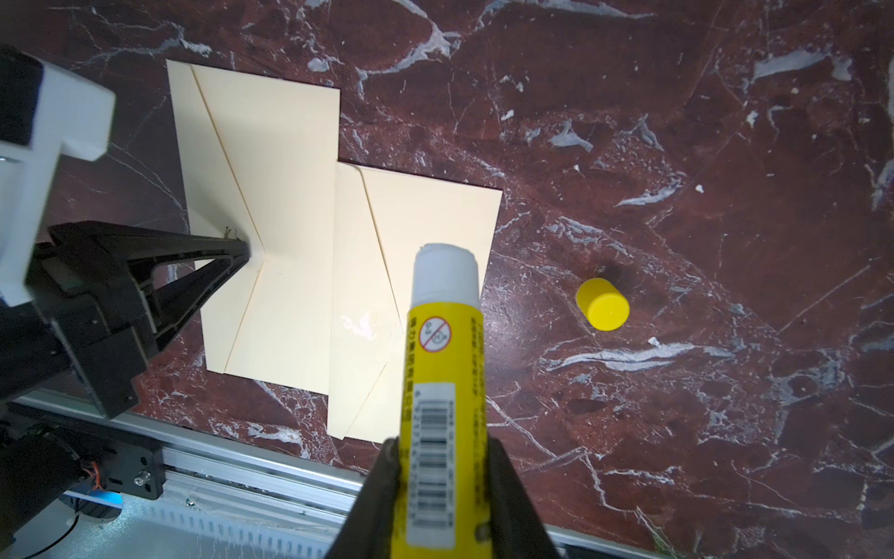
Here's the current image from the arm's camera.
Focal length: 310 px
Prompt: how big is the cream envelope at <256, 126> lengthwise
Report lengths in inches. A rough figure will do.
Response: Roughly 9 inches.

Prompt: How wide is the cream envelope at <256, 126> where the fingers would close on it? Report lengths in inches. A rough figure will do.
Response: That'd be about 4 inches.

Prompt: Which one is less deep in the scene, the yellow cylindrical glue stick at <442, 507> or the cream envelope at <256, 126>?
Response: The yellow cylindrical glue stick is nearer.

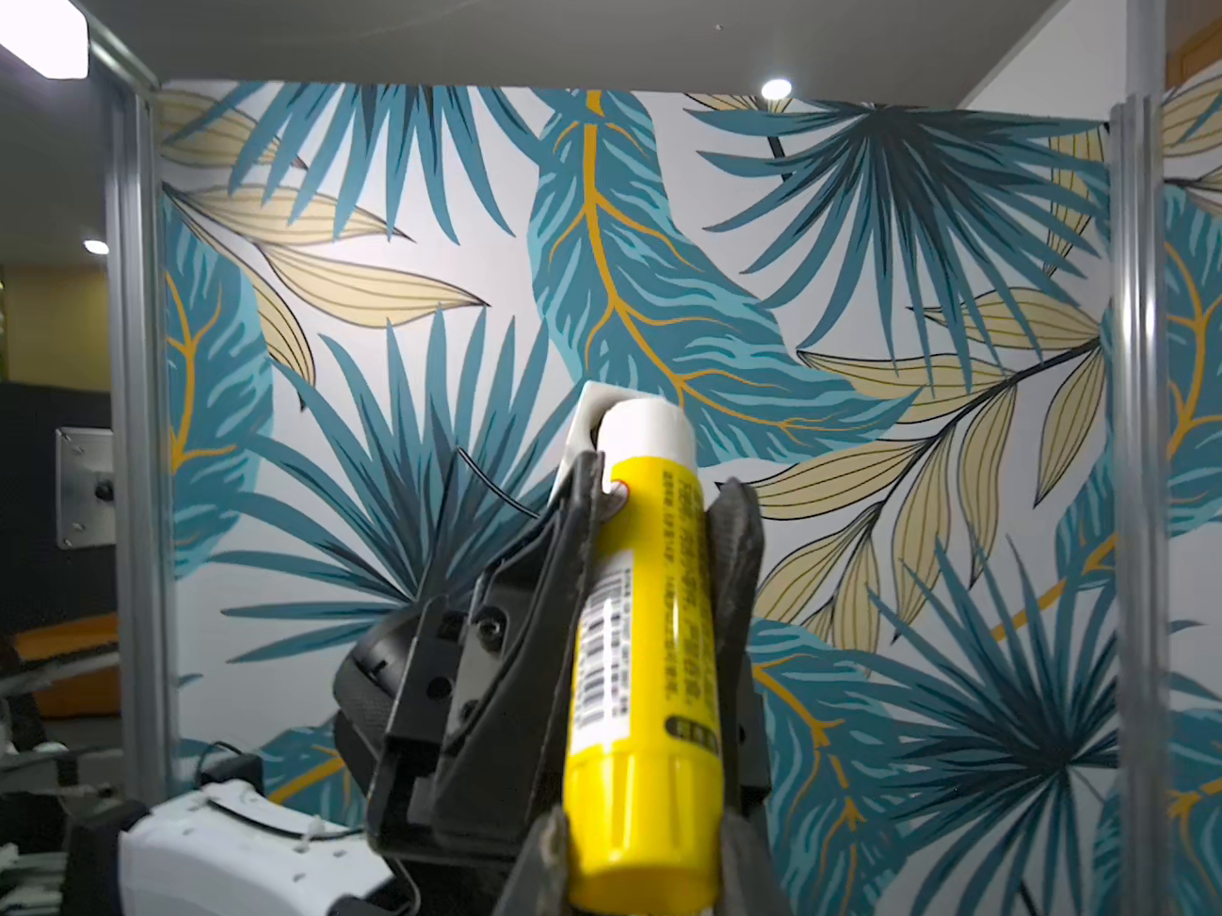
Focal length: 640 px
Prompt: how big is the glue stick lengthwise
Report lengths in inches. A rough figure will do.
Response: Roughly 4 inches.

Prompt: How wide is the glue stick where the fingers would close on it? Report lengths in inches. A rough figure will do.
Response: That'd be about 1 inch.

